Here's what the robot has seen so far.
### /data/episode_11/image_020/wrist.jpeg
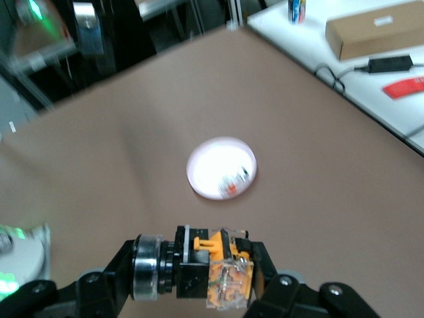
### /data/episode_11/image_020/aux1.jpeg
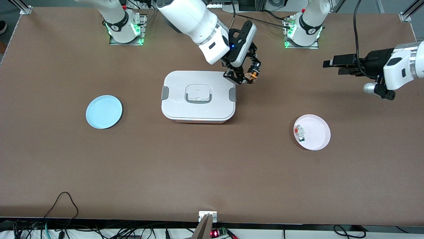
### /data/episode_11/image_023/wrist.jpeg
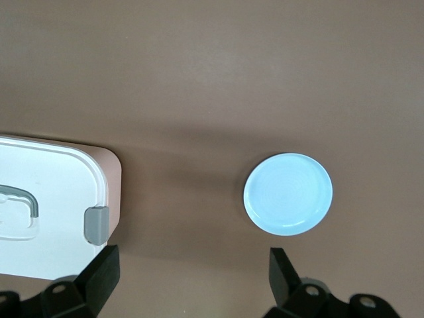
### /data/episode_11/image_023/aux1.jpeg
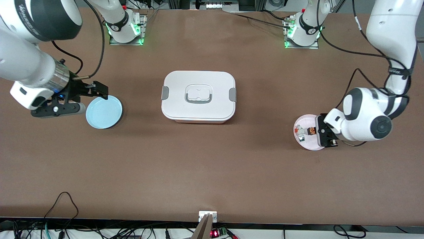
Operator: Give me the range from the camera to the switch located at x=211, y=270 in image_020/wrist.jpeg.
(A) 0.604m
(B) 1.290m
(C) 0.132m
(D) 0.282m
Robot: C
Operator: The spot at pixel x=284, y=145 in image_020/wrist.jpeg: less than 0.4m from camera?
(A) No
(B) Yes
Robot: A
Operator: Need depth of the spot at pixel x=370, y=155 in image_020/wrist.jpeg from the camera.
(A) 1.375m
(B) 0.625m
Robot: B
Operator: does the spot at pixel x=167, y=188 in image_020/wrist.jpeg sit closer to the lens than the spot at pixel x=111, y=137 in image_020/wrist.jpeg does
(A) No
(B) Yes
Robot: B
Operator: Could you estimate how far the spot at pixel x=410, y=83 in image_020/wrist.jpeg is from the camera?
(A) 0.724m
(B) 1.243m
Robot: A
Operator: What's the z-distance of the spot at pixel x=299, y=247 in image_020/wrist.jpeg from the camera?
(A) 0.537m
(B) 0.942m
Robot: A
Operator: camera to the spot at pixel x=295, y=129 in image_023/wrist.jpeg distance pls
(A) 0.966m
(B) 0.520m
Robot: B
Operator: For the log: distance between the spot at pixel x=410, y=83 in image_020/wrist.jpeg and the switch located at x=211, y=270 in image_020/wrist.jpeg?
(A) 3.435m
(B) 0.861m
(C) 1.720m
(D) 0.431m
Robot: B
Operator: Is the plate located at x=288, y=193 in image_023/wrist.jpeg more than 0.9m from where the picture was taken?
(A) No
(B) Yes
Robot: A
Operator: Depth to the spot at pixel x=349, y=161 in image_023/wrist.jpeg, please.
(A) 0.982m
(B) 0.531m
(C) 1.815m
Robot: B
